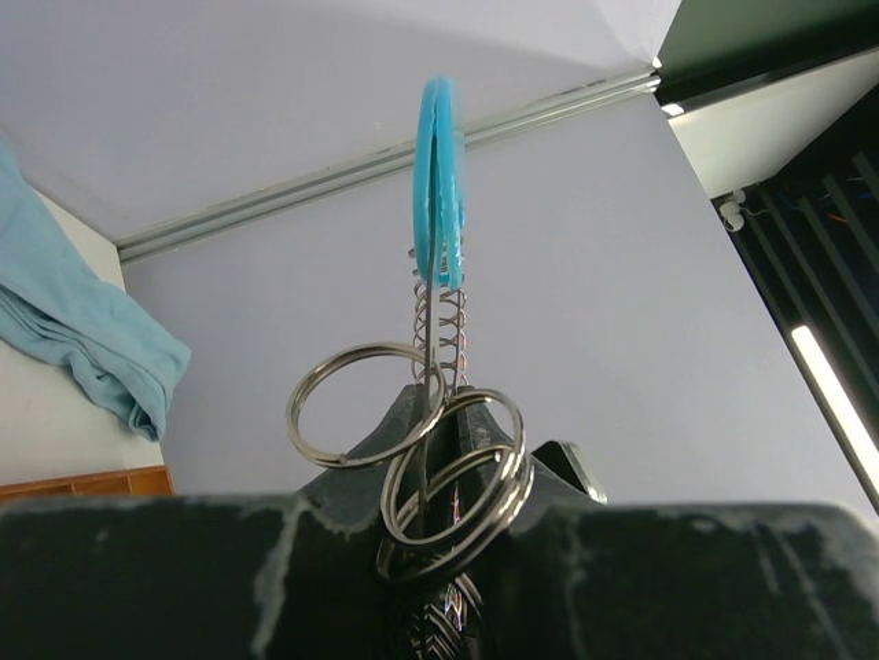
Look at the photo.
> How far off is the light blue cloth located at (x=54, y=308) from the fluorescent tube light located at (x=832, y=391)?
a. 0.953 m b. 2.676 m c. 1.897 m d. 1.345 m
b
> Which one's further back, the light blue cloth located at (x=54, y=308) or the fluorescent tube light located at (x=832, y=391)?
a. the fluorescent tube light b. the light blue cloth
a
